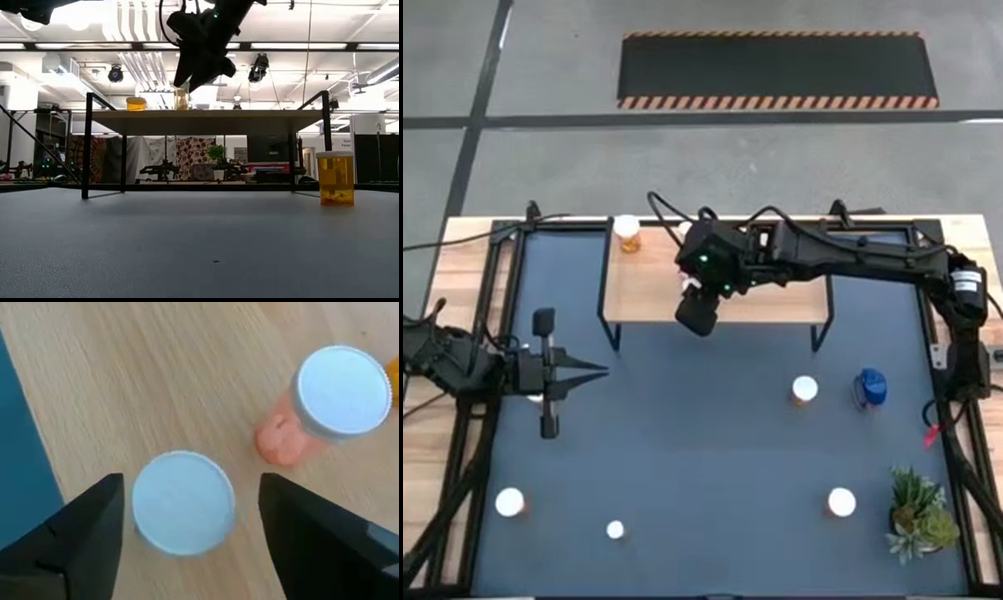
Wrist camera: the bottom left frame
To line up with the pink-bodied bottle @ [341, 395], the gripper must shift right.
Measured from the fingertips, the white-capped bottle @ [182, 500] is 13 mm away.
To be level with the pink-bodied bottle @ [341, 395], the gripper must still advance 6 mm.
